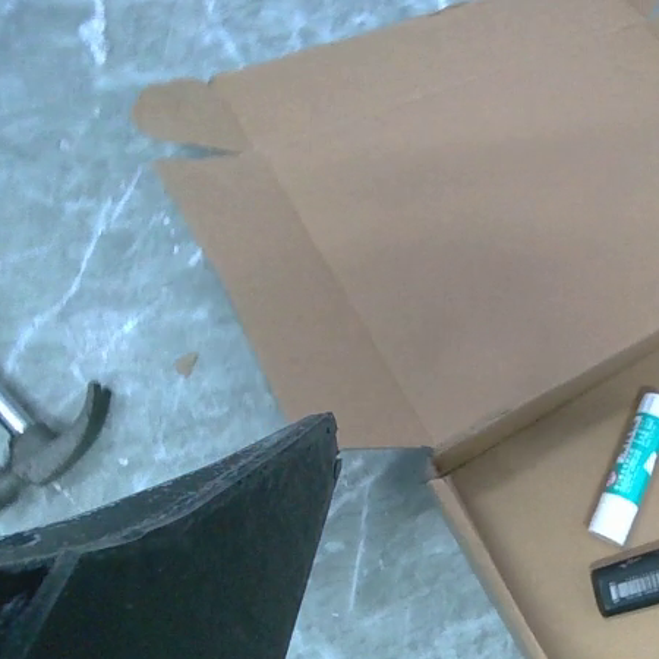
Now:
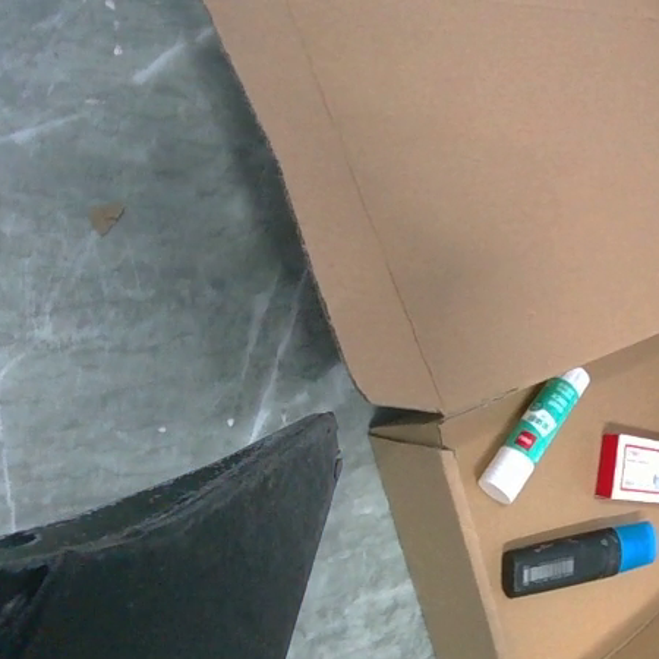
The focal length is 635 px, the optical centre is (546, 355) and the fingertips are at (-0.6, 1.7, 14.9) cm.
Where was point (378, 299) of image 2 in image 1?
[345, 355]
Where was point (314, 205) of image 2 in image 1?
[258, 297]
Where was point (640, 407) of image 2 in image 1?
out of view
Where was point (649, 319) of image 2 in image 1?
out of view
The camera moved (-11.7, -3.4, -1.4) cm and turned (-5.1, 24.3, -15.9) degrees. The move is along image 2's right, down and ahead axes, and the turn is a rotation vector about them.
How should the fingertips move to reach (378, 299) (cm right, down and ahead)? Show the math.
In image 1: (345, 355)
Lens distortion: small
Without the rotation = (345, 355) rotated by (5.1, -24.3, 15.9) degrees = (-3, 174)
Shift in x = -3 - 378 = -381 px
Pixels from centre = -3 - 546 = -549 px
Depth = (focal length * move right - pixels from centre * move ahead) / shift = (635 * (-11.7) - (-549) * (-1.4)) / (-381) = (-7429.5 - 768.6) / (-381) = -8198.1 / (-381) = 21.5 cm
Right of the camera = (x - centre x) * depth / focal length = (378 - 546) * 21.5 / 635 = -5.7 cm
Down from the camera = (y - centre y) * depth / focal length = (299 - 355) * 21.5 / 635 = -1.9 cm
Offset = (right, down, depth) - fingertips = (-5.7, -1.9, 21.5) - (-0.6, 1.7, 14.9) = (-5.1, -3.6, 6.6) cm
Is that point where the fingertips would close? no
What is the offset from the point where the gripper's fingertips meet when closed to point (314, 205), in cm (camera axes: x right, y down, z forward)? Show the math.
In image 1: (258, 297)
Lens distortion: small
Without the rotation = (258, 297) rotated by (5.1, -24.3, 15.9) degrees = (-132, 52)
Shift in x = -132 - 314 = -446 px
Pixels from centre = -132 - 546 = -678 px
Depth = (focal length * move right - pixels from centre * move ahead) / shift = (635 * (-11.7) - (-678) * (-1.4)) / (-446) = (-7429.5 - 949.2) / (-446) = -8378.7 / (-446) = 18.8 cm
Right of the camera = (x - centre x) * depth / focal length = (314 - 546) * 18.8 / 635 = -6.9 cm
Down from the camera = (y - centre y) * depth / focal length = (205 - 355) * 18.8 / 635 = -4.4 cm
Offset = (right, down, depth) - fingertips = (-6.9, -4.4, 18.8) - (-0.6, 1.7, 14.9) = (-6.3, -6.1, 3.9) cm
Is that point where the fingertips would close? no
